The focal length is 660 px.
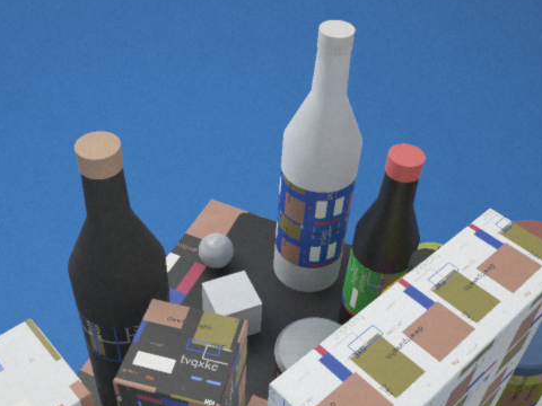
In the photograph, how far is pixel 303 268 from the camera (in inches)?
28.16

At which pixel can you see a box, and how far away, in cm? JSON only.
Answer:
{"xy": [186, 393], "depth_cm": 41.8}

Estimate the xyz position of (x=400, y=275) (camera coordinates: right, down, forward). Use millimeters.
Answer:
(120, 68, 618)

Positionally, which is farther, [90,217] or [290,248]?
[290,248]

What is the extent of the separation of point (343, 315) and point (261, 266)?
0.409 feet

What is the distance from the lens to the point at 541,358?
1.720ft

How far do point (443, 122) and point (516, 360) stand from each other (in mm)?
2186

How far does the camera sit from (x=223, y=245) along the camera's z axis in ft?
2.42

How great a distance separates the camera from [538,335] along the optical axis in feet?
1.77

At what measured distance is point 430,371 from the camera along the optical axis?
1.048ft

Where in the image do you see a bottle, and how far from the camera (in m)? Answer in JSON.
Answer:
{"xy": [318, 170], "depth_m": 0.620}

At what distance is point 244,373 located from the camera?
1.644ft

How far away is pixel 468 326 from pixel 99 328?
294mm

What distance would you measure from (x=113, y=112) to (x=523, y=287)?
89.50 inches

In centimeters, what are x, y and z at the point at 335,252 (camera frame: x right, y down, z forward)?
(6.9, 5.2, 71.0)

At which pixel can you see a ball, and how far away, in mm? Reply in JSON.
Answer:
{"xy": [216, 250], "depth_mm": 732}

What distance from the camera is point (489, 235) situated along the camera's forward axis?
390 millimetres

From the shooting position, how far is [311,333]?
2.155ft
